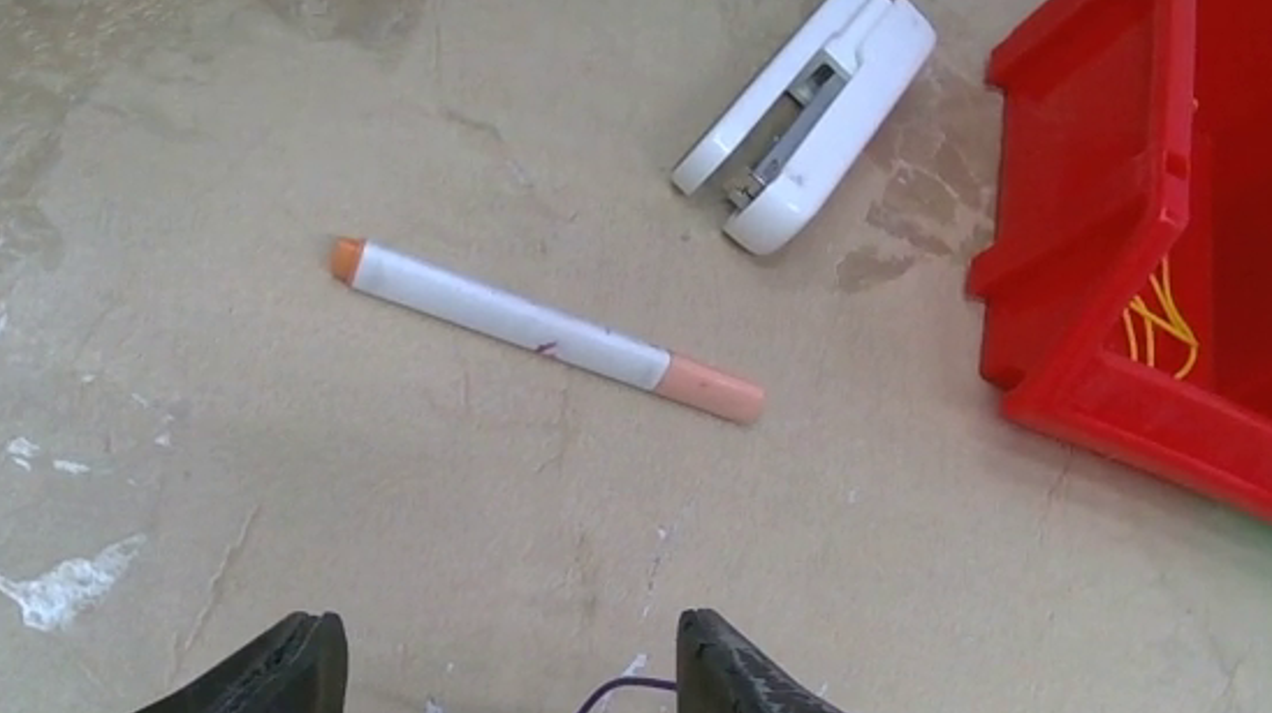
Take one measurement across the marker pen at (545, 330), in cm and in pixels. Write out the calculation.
Real size ≈ 12.3 cm
Endpoints: (332, 255), (760, 406)
Size in pixels = √((760 − 332)² + (406 − 255)²) = 454 px
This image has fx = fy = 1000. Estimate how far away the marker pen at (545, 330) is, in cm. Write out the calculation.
Depth = focal length × real size ÷ size in pixels = 1000 × 12.3 ÷ 454 = 27.1 cm
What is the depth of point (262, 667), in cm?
11.4
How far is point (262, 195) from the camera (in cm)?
25.6
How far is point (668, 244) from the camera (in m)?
0.29
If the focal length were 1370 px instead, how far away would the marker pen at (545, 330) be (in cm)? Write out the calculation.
Depth = focal length × real size ÷ size in pixels = 1370 × 12.3 ÷ 454 = 37.1 cm
